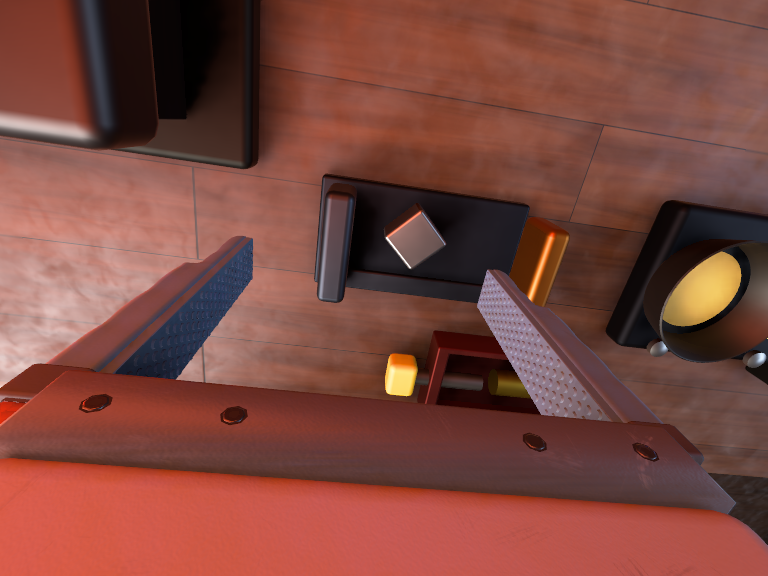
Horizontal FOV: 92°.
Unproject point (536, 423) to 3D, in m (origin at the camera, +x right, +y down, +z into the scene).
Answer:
(0.033, 0.029, 0.079)

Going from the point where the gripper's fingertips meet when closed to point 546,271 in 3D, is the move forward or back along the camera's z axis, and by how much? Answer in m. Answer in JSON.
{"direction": "forward", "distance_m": 0.151}

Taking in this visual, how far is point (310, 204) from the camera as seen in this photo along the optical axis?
1.423 ft

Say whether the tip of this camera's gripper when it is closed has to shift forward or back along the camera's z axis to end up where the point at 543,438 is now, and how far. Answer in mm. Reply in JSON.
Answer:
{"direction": "back", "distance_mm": 133}

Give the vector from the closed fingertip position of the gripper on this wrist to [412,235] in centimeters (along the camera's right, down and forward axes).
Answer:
(3.8, -4.8, 18.5)

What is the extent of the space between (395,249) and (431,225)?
1.80 inches

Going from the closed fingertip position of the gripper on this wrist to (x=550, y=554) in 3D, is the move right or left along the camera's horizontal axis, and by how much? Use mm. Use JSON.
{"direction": "right", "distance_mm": 31}

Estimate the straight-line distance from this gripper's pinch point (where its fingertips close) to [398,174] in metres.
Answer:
0.248

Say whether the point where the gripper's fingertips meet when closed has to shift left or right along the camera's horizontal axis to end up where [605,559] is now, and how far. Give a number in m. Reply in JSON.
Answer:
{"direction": "right", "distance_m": 0.039}

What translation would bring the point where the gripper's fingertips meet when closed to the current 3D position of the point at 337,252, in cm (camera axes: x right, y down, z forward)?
(-4.0, -2.8, 16.7)

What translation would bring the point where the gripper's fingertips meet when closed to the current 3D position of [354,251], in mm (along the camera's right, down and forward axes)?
(-28, -35, 232)

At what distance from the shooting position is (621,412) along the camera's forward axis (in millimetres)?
104

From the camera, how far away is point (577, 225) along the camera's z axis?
45.5 cm

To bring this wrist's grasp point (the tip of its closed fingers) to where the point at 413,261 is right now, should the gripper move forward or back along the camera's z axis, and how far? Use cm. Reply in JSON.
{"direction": "forward", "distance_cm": 19.7}

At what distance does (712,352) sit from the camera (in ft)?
1.462

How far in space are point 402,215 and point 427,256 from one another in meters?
0.054

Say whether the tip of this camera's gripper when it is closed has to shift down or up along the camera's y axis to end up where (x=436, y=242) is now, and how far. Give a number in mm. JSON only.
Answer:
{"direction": "up", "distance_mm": 41}

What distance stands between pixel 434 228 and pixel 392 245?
0.048 meters

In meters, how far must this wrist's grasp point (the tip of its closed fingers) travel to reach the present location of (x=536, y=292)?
0.226

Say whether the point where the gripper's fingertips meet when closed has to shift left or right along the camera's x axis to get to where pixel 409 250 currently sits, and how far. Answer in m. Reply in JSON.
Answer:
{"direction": "right", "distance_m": 0.035}
